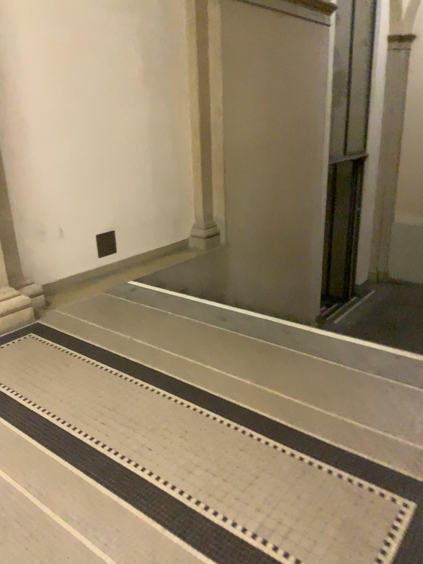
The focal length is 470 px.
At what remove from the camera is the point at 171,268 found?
448 centimetres

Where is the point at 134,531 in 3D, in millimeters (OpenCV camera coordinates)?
(-254, 850, 1550)

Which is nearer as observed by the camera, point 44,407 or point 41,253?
point 44,407

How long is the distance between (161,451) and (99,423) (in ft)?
1.19

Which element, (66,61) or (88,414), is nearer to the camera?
(88,414)

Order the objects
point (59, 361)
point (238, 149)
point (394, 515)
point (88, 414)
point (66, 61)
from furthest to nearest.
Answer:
point (238, 149), point (66, 61), point (59, 361), point (88, 414), point (394, 515)

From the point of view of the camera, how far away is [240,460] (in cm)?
186

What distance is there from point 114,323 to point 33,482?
56.5 inches

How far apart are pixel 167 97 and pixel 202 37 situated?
677 millimetres

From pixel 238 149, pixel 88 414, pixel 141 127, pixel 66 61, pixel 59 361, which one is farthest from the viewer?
pixel 238 149

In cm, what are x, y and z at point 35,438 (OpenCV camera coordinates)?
(-76, 71, 203)

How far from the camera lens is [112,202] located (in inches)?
161

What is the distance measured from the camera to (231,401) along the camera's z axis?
2.24 m

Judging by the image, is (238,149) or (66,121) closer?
(66,121)

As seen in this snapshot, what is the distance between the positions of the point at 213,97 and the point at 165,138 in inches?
25.5

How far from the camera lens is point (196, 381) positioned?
242 centimetres

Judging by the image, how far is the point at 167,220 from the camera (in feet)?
15.4

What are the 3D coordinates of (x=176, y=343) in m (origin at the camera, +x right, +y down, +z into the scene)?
(-0.21, 0.41, 2.84)

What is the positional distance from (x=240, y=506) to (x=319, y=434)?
53 cm

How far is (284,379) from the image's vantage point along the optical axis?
2.42 meters

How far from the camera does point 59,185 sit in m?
3.62

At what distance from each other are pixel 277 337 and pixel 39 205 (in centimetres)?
203

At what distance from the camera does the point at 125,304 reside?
3451 mm
